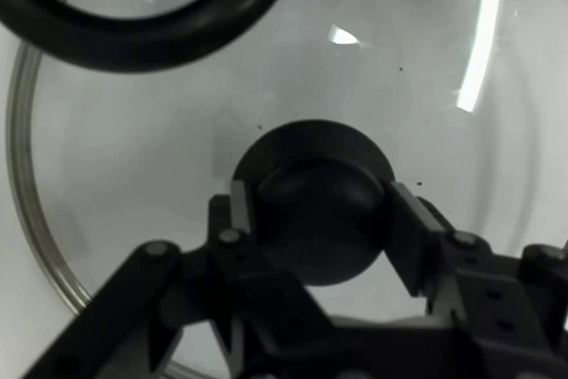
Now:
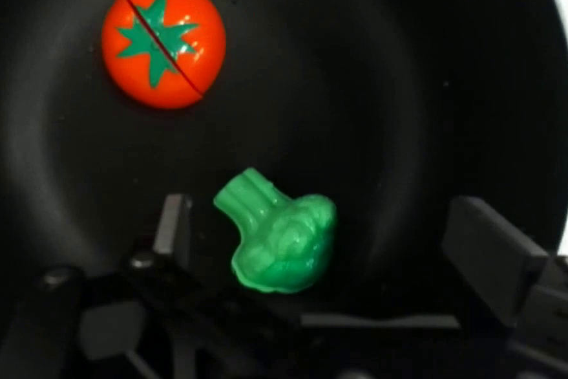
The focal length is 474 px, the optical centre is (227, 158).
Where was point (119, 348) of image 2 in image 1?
on the gripper
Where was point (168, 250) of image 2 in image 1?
on the gripper
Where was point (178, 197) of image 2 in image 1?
on the gripper
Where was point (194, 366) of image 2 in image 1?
on the gripper
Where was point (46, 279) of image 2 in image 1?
on the gripper
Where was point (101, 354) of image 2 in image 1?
on the gripper
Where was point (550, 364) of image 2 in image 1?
on the gripper
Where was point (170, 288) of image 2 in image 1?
on the gripper
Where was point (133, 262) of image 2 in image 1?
on the gripper
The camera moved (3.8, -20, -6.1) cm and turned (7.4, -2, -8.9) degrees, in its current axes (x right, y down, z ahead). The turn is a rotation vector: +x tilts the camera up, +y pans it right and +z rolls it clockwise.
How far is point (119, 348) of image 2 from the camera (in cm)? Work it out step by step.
Match in image 1: it moves with the camera, so can't triangulate
Depth by eye ≈ 11.4 cm
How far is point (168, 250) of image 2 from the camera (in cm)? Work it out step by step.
Match in image 1: it moves with the camera, so can't triangulate
Depth by eye ≈ 12.0 cm
